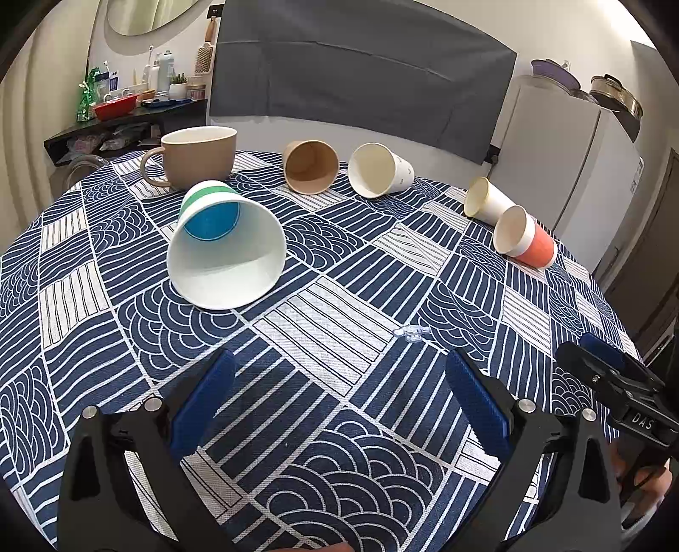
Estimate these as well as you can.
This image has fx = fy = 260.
Question: Need the closer of the point at <442, 391> and the point at <361, 272> to the camera.
a) the point at <361, 272>
b) the point at <442, 391>
Answer: b

Question: How far is the point at <406, 442> away from the point at <382, 376>?
a) 2 cm
b) 1 cm
c) 4 cm
Answer: c

Question: If I'm looking through this camera, how far away is the point at <286, 426>?
a) 5 cm
b) 7 cm
c) 11 cm
Answer: c

